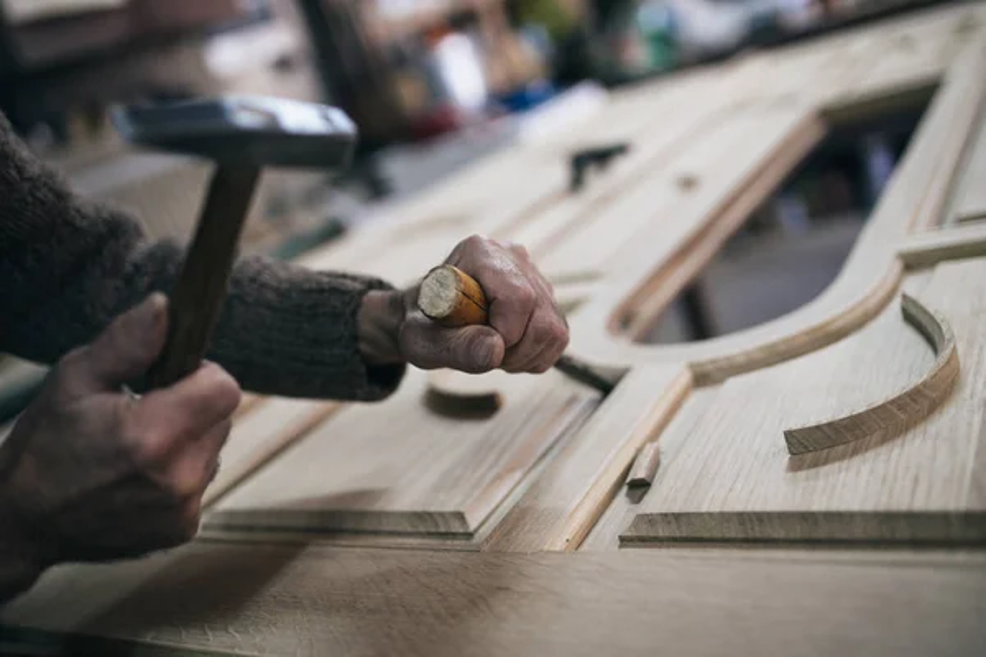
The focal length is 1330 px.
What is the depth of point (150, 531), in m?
0.653
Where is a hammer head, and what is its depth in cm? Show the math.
Location: (244, 130)
Opposite edges: (112, 117), (355, 140)
Span in pixels = sqrt((355 - 112)^2 + (140 - 117)^2) = 244 px
Physical span ≈ 12.5 cm
Depth = focal length * physical span / span in pixels = 1330 * 12.5 / 244 = 68.1 cm
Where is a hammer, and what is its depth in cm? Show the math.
Location: (227, 192)
Opposite edges: (152, 386), (263, 97)
Span in pixels = sqrt((263 - 152)^2 + (386 - 97)^2) = 310 px
Physical span ≈ 15.7 cm
Depth = focal length * physical span / span in pixels = 1330 * 15.7 / 310 = 67.4 cm
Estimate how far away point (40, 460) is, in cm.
64.1
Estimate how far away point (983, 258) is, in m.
0.783
